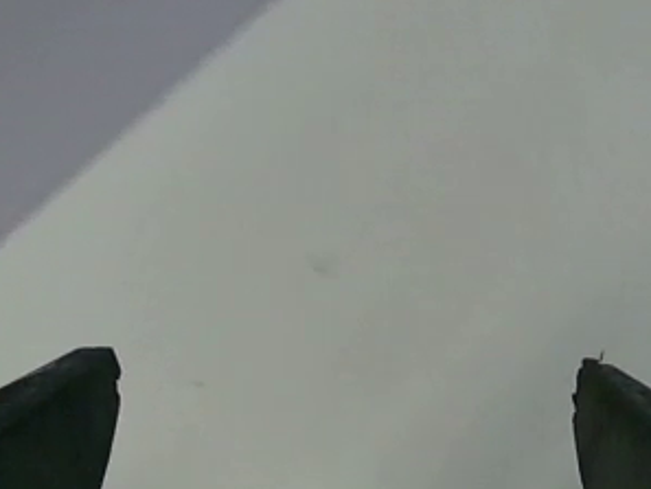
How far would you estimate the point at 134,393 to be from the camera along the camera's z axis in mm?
421

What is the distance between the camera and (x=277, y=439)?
0.395 m

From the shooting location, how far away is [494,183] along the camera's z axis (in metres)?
0.425

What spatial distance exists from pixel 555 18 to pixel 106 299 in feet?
0.913

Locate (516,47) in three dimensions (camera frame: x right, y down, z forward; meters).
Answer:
(0.101, -0.104, 0.455)

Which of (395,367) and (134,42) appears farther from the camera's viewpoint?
(134,42)

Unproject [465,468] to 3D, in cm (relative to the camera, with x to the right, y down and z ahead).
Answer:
(6.1, 9.8, 37.0)

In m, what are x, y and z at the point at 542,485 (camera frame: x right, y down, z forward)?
(0.093, 0.103, 0.359)

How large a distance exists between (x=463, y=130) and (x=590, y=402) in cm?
31.6

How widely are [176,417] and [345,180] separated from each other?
145 millimetres

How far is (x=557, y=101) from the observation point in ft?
1.431

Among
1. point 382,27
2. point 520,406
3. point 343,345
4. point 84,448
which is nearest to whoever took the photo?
point 84,448

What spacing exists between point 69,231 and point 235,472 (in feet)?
0.546

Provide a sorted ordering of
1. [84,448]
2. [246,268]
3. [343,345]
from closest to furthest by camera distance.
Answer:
[84,448] < [343,345] < [246,268]

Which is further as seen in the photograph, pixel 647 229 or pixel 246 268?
pixel 246 268

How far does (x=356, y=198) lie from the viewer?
1.440 feet

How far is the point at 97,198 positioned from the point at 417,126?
17.7cm

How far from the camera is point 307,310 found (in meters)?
0.419

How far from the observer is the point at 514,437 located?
0.371 metres

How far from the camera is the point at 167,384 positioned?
42.0 cm

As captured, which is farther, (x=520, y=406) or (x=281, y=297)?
(x=281, y=297)

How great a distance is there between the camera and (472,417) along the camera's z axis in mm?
379

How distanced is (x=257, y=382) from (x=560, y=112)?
20.2 centimetres
